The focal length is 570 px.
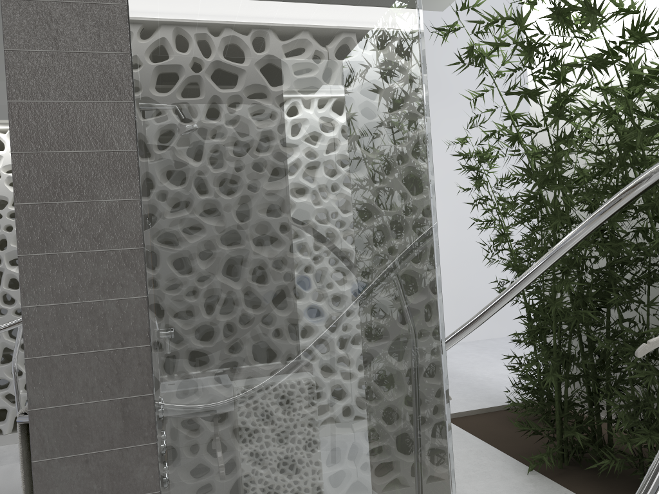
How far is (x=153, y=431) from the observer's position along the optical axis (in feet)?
5.10

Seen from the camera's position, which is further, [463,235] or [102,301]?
[463,235]

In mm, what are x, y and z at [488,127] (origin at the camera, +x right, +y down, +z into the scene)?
(2709, -2049, 9745)

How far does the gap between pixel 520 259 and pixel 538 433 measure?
1.43 m

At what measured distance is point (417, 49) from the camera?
1.80 m

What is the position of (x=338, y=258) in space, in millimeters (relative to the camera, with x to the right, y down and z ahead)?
(26, 34, 1711)

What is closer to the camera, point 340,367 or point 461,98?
point 340,367

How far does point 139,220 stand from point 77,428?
57 cm

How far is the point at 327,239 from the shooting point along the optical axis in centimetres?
170

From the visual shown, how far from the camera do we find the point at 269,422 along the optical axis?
1.64 m

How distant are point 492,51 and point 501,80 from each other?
19.8 feet

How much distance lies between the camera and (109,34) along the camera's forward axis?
1545mm

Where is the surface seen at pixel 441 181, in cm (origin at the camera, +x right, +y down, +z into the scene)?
(187, -110, 948)

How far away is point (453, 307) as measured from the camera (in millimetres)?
9485

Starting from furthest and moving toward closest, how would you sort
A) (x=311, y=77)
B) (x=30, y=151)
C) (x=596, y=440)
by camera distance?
(x=596, y=440) → (x=311, y=77) → (x=30, y=151)

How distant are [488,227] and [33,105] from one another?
4.88m

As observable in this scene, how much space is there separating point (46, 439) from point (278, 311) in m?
0.69

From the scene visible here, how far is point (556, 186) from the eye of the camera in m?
3.68

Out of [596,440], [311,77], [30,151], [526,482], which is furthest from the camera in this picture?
[596,440]

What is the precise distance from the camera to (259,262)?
165cm

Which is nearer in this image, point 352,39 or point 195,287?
point 195,287

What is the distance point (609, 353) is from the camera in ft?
14.3

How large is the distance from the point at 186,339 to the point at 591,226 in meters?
1.66
